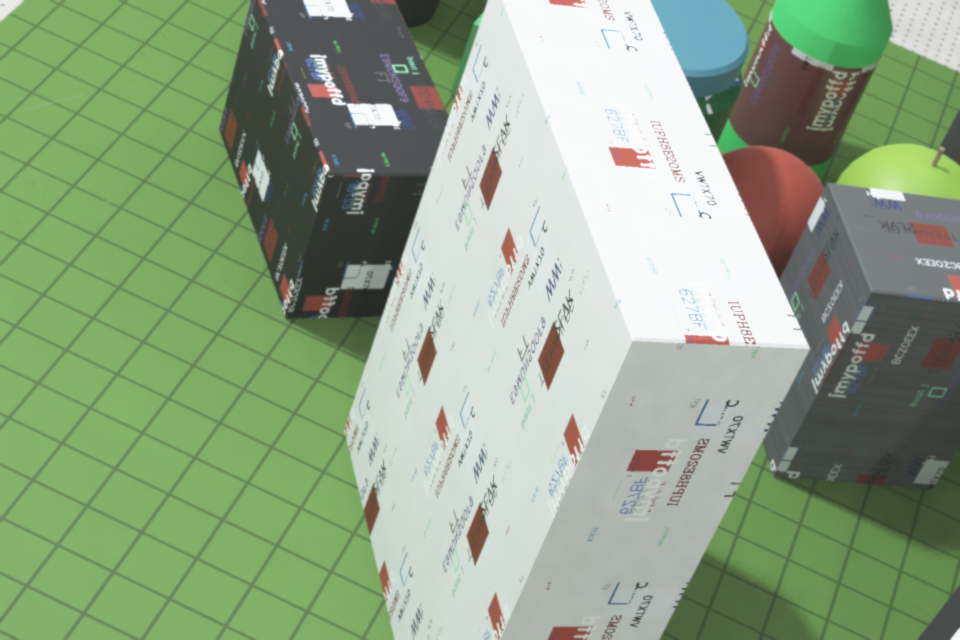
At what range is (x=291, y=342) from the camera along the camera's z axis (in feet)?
2.894

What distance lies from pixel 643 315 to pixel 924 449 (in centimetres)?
33.6

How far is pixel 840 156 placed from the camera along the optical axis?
3.593ft

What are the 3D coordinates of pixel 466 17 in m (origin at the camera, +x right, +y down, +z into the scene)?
(-0.007, -0.154, 1.094)

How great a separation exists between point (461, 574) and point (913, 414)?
25.5 cm

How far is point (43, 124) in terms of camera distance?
94.0 centimetres

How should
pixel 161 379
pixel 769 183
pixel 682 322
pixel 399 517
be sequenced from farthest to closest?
1. pixel 769 183
2. pixel 161 379
3. pixel 399 517
4. pixel 682 322

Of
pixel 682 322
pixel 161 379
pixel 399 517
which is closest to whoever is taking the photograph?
pixel 682 322

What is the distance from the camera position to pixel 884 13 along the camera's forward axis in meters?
1.011

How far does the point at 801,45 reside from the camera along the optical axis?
3.315 feet

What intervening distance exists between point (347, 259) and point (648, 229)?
0.264 meters

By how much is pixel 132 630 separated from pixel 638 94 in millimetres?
258

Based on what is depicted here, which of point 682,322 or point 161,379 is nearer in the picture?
point 682,322

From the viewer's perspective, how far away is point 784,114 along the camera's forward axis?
1033 mm

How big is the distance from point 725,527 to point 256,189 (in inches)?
9.65

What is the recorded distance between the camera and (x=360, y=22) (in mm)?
922

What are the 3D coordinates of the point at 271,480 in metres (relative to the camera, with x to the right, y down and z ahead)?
(-0.080, 0.061, 0.823)

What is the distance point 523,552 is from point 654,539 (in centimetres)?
4.1

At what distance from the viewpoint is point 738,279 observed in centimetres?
62.9

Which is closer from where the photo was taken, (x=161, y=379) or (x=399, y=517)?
(x=399, y=517)

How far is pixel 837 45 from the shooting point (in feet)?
3.293

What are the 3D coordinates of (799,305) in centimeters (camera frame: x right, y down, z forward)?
(13.3, -0.6, 89.5)

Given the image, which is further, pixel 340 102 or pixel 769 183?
pixel 769 183
